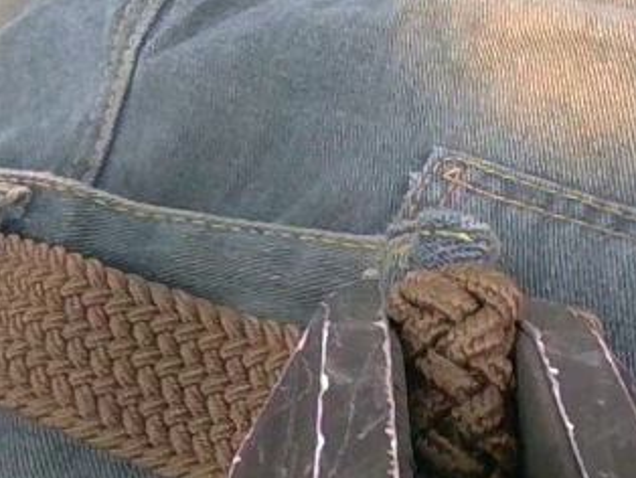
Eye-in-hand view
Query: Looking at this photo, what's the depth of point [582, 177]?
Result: ~14.5 centimeters
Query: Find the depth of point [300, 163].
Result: ~17.4 centimeters
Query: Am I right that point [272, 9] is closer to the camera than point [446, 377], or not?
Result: nope
